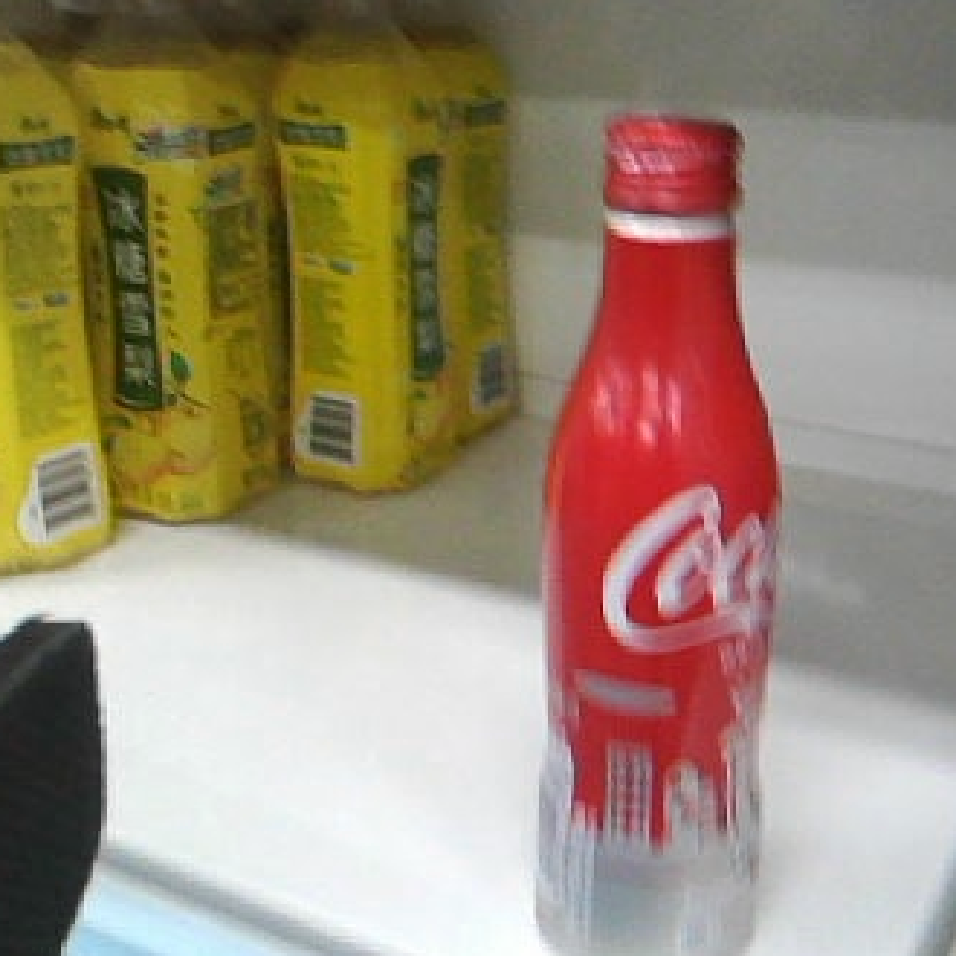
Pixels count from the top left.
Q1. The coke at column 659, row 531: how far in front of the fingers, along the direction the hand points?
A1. Approximately 15.3cm.

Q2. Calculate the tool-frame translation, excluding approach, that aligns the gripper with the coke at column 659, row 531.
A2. Right 1.0cm; down 6.2cm.

